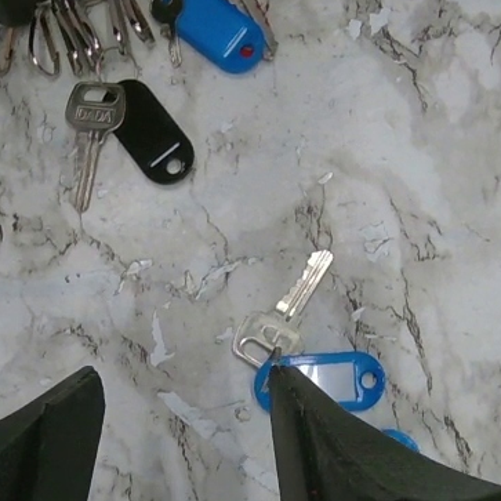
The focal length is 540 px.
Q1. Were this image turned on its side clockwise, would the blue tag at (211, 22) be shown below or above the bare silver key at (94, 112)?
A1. below

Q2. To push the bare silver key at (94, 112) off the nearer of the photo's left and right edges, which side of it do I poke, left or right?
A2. right

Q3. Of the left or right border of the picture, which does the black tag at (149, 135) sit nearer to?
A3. left

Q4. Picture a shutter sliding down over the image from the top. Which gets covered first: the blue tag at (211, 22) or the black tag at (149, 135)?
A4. the blue tag

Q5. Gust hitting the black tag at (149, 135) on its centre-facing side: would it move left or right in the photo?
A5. left

